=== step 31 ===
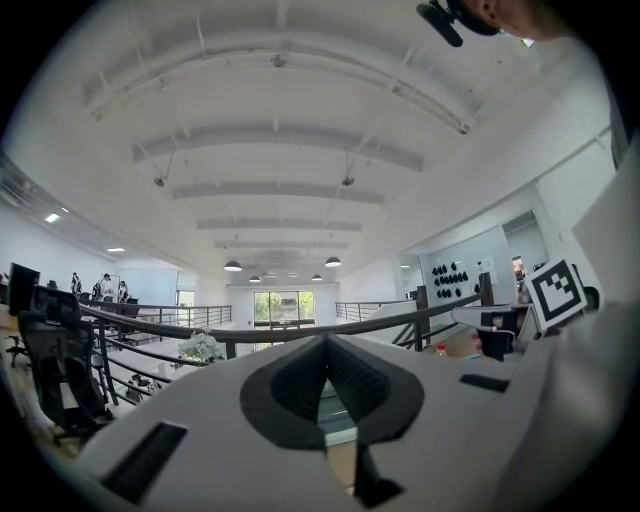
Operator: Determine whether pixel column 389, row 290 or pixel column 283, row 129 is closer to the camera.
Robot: pixel column 283, row 129
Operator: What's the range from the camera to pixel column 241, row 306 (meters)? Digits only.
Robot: 6.21
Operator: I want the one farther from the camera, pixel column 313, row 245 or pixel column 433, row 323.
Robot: pixel column 313, row 245
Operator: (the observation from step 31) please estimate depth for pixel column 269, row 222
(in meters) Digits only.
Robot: 4.54
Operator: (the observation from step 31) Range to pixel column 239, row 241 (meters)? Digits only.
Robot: 5.21
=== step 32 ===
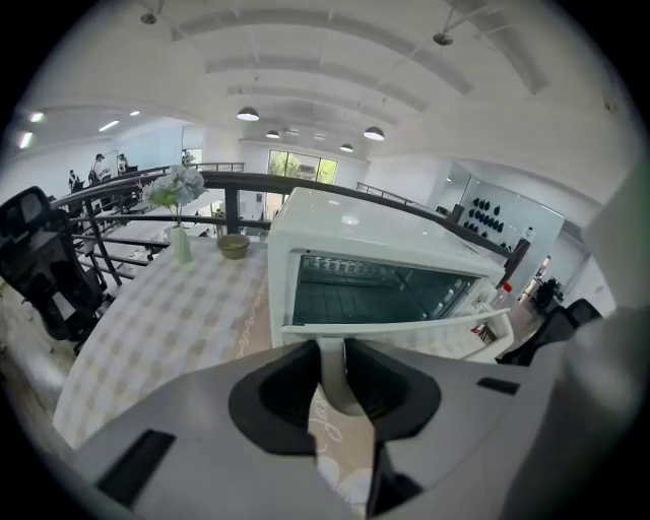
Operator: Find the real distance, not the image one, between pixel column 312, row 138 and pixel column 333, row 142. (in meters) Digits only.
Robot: 0.81
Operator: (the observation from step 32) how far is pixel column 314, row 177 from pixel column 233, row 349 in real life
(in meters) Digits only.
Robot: 6.71
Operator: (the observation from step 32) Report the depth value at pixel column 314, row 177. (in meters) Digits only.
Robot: 5.83
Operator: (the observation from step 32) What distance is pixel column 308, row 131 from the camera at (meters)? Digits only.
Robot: 4.54
